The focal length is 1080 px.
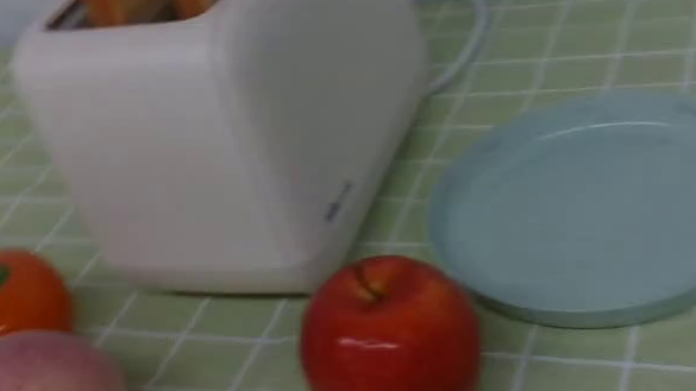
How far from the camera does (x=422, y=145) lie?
26.47 inches

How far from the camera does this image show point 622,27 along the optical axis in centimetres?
72.7

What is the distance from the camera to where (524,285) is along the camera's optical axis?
534mm

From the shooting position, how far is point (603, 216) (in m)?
0.56

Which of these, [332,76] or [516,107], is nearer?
[332,76]

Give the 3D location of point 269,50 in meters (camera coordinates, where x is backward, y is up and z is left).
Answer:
(-0.504, 0.067, 0.036)

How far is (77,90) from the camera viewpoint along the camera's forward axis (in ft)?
1.69

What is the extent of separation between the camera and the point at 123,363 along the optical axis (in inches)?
22.91

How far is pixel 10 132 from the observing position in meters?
0.87

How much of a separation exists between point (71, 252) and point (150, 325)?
11.5 cm

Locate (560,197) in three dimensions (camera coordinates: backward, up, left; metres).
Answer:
(-0.586, -0.001, -0.117)

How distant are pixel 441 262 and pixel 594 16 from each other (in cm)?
28.1

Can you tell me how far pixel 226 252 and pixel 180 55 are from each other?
0.359ft

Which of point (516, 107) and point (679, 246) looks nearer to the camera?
point (679, 246)

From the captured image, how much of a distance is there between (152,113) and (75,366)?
0.12m

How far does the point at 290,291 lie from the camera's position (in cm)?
55.8

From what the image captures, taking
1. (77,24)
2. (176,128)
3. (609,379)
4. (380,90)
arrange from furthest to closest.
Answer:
(380,90), (77,24), (176,128), (609,379)

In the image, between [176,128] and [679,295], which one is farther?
[176,128]

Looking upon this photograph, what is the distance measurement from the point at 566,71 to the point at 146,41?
1.014 feet

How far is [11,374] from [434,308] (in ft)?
0.62

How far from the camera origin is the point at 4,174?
0.81 m

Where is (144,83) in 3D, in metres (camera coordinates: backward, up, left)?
(-0.497, 0.050, 0.091)

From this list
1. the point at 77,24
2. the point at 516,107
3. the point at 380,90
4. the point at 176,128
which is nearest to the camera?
the point at 176,128
